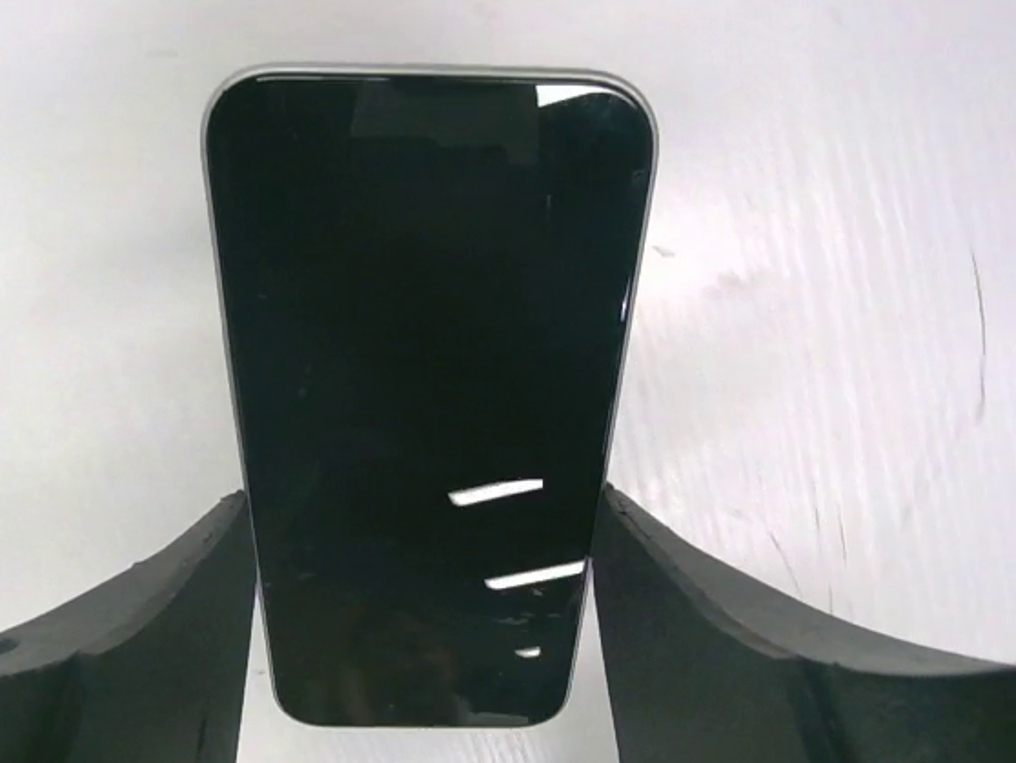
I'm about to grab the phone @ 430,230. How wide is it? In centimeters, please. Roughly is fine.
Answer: 7
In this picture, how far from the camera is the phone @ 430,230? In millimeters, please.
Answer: 114
